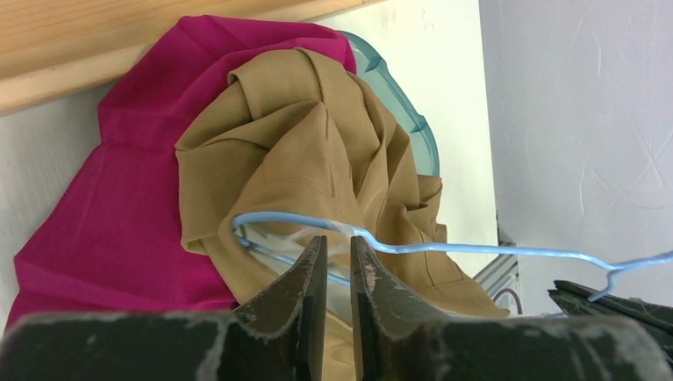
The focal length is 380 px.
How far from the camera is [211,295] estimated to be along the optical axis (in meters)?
0.234

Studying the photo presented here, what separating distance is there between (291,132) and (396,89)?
0.216m

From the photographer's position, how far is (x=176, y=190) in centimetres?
22.4

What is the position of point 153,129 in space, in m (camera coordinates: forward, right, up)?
(0.236, -0.114, 0.038)

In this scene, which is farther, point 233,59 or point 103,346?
point 233,59

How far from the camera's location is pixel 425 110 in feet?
1.893

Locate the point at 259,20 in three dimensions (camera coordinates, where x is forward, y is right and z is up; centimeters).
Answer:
(30.1, -6.1, 13.4)

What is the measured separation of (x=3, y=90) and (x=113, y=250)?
0.371 feet

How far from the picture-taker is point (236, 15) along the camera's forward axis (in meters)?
0.361

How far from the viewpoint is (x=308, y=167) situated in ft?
0.691

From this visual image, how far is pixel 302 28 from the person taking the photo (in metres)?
0.307

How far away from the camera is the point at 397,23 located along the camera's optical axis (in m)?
0.525

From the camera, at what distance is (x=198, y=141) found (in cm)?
22.1

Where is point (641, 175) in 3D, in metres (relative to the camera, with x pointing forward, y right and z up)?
(0.624, 0.516, 0.026)

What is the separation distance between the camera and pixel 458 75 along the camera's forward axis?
2.072ft

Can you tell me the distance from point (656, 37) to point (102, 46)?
2.378 ft

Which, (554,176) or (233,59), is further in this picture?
(554,176)

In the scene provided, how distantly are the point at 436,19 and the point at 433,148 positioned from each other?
0.822ft

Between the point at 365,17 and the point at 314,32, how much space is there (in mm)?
205

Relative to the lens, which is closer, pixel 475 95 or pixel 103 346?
pixel 103 346

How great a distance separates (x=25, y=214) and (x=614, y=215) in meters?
0.831

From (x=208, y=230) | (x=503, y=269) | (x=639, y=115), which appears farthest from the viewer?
(x=503, y=269)

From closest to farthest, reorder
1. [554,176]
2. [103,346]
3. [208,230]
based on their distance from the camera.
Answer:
[103,346] → [208,230] → [554,176]
